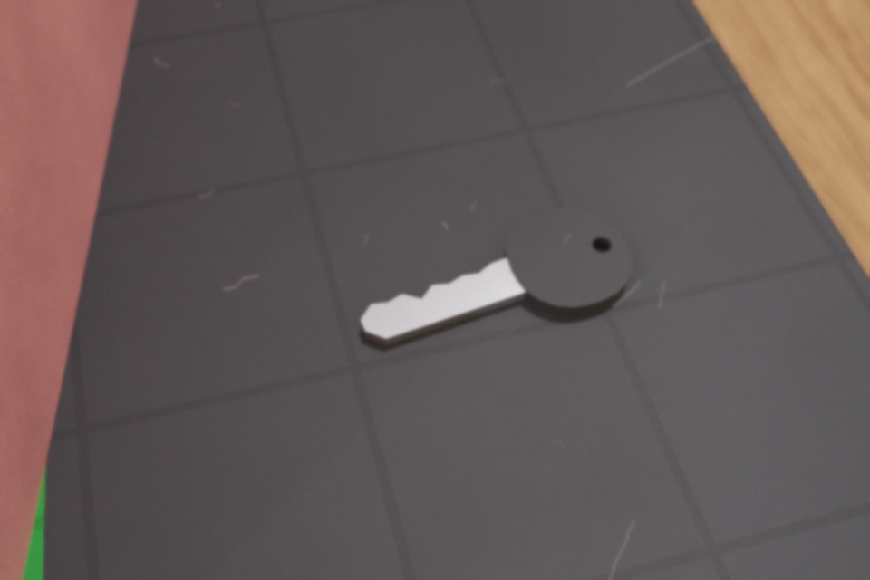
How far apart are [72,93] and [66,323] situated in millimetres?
46

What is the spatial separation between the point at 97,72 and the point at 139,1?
43 millimetres

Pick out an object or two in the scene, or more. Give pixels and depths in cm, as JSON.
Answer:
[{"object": "key", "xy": [528, 272], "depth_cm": 20.1}]

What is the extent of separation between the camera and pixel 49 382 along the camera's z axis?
0.601ft

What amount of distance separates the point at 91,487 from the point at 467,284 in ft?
0.258

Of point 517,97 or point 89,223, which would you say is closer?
point 89,223

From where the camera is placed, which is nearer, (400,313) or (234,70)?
(400,313)

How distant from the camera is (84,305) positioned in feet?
0.656

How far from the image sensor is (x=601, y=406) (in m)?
0.188

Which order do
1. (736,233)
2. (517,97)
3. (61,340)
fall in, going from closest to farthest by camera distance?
(61,340), (736,233), (517,97)

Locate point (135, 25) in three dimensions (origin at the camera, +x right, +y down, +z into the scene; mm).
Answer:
(-73, -64, 247)

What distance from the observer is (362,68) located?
0.785 ft

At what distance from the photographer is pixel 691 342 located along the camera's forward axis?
196 mm

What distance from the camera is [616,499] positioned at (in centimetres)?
17.7

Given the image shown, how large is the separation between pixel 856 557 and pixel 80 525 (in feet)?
0.433

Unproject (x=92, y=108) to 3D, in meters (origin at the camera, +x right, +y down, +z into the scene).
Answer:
(-0.072, -0.038, 0.214)

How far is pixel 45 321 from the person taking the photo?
0.598 ft

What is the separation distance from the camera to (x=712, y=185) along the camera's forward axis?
0.219 m
